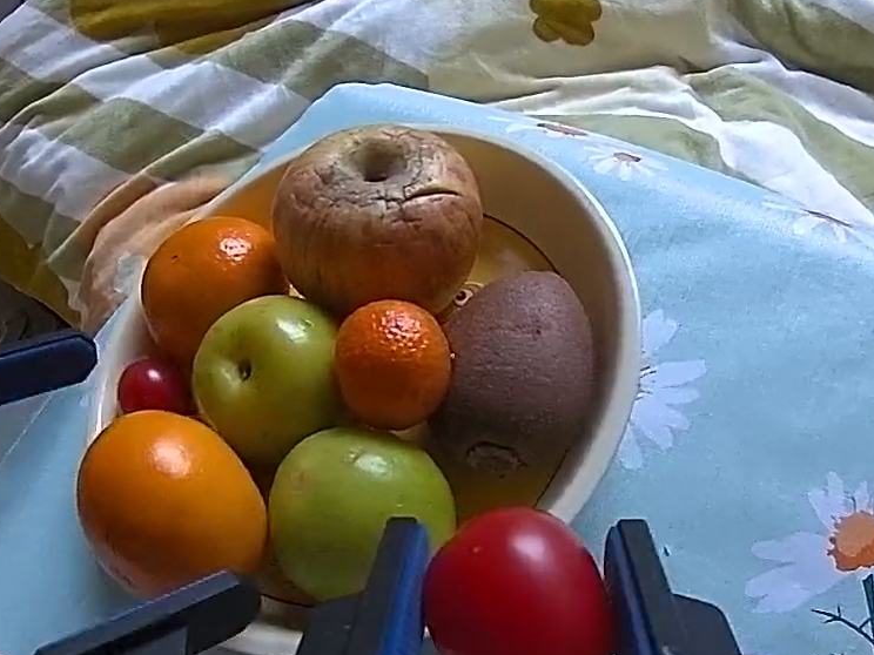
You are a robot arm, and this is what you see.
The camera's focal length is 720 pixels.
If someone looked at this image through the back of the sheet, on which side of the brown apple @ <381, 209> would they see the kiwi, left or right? left
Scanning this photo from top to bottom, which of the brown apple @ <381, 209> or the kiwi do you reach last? the kiwi
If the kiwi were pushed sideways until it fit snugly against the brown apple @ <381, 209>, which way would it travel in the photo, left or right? left
